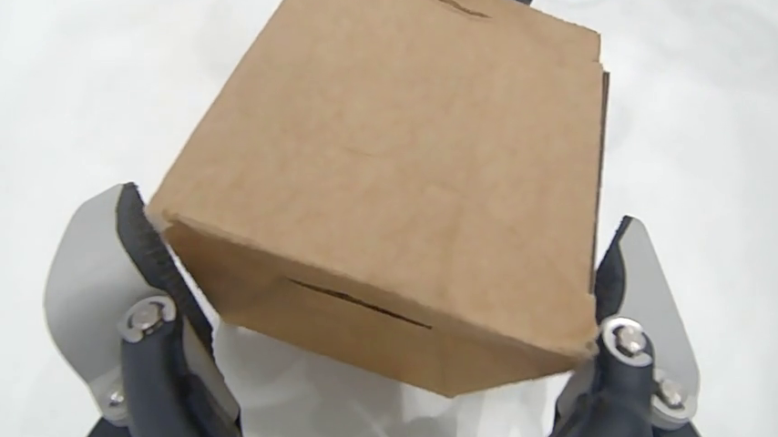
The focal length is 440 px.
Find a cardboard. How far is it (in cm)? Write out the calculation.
Location: (382, 195)
Endpoints: (216, 100), (594, 249)
Apparent size = sqrt((594 - 216)^2 + (249 - 100)^2) = 406 px
Physical size: about 8.4 cm
Depth = focal length * physical size / apparent size = 440 * 8.4 / 406 = 9.1 cm
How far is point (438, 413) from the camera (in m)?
0.139
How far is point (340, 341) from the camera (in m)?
0.110
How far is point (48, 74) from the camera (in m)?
0.168
